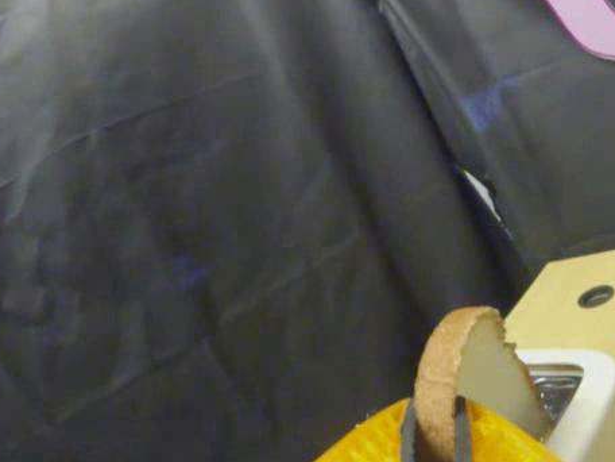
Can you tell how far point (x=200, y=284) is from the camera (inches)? 26.4 inches
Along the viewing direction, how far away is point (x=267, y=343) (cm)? 68.8 centimeters
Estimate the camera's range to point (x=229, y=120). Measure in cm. 74.8 centimeters
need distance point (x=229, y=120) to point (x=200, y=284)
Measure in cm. 31.6 centimeters
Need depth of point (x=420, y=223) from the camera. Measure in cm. 84.9 centimeters
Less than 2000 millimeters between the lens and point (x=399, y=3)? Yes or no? yes
